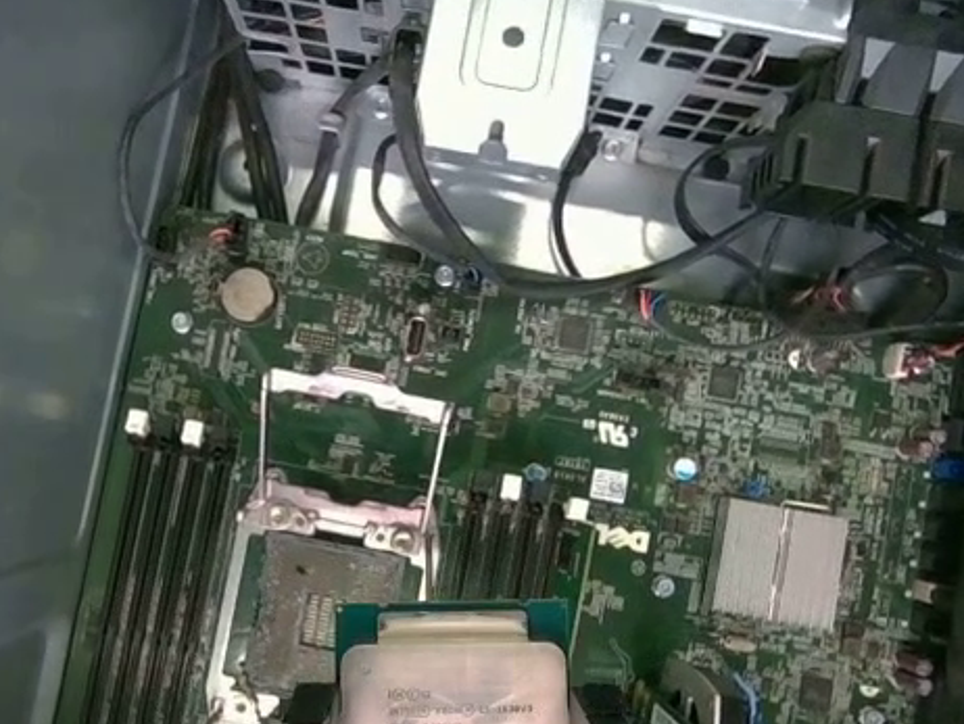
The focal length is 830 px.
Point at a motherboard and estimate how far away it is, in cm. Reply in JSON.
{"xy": [351, 426], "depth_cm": 31.0}
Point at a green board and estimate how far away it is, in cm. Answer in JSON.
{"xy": [576, 401], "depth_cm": 30.9}
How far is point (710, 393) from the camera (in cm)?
30.8
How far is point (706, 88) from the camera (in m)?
0.278
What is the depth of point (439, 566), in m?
0.304
